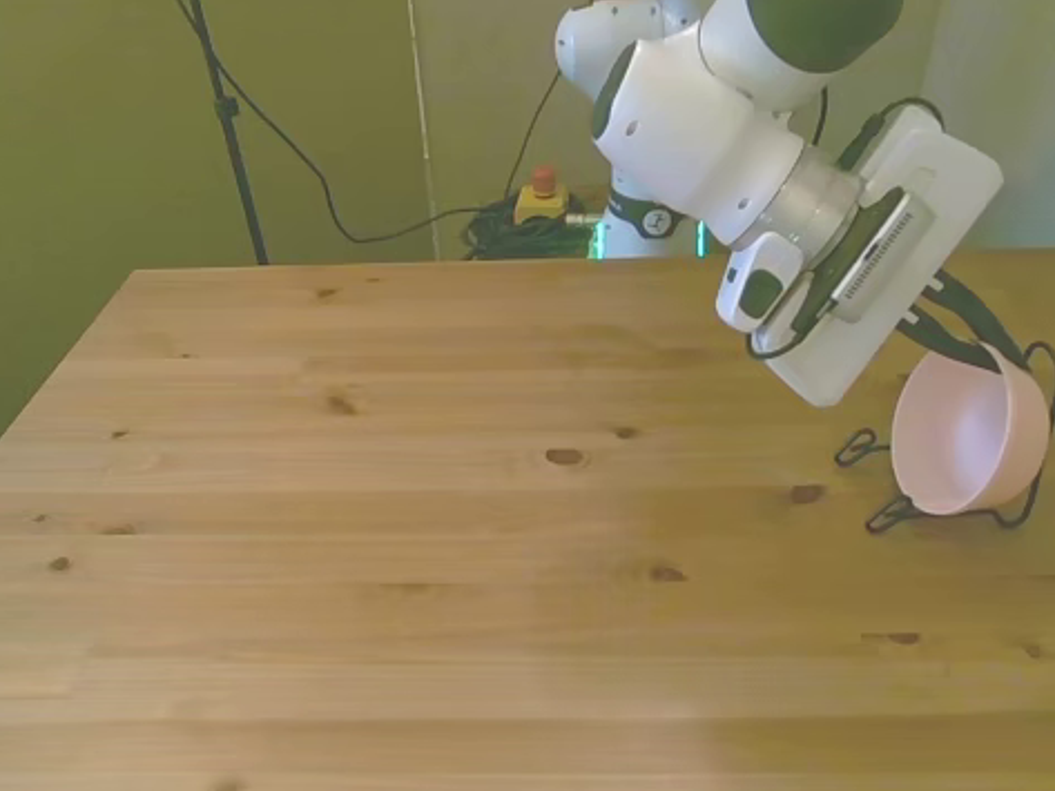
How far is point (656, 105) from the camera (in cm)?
55.6
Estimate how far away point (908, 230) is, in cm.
57.9
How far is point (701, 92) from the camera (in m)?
0.561
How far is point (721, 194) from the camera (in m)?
0.566
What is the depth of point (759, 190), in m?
0.558
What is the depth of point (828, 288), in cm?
59.1
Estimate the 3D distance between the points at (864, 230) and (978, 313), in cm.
10.0
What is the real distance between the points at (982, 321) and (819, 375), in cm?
11.3
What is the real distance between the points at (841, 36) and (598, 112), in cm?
15.3
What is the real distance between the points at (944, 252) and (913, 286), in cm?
2.9
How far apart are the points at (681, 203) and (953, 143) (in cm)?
17.7
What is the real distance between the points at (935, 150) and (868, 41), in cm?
9.2
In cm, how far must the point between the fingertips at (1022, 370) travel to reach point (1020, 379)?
1.3
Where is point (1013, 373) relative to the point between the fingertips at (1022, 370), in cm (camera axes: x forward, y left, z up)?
-1.0, 1.2, -0.1
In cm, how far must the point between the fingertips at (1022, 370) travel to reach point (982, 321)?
5.0
